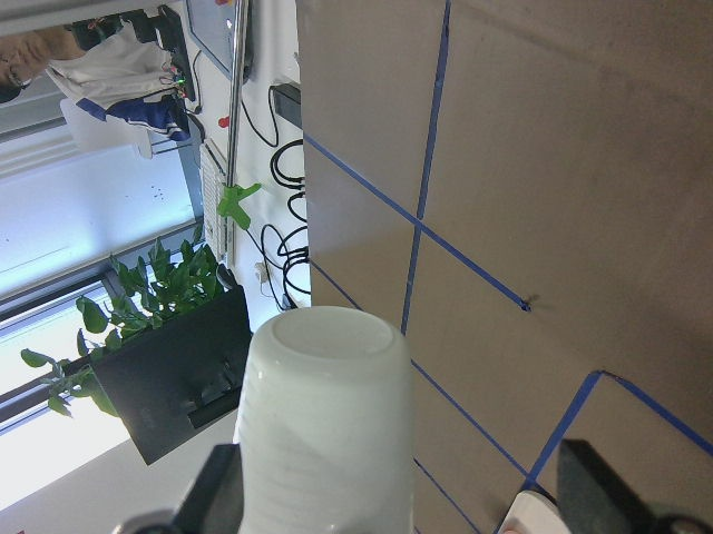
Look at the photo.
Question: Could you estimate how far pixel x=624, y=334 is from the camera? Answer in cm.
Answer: 42.6

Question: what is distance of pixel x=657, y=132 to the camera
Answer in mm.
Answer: 337

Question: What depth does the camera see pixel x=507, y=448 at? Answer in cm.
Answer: 64.0

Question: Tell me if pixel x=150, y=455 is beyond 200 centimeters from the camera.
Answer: no

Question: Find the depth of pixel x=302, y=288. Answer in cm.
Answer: 104.5

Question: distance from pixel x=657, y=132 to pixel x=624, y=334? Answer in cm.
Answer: 17.0

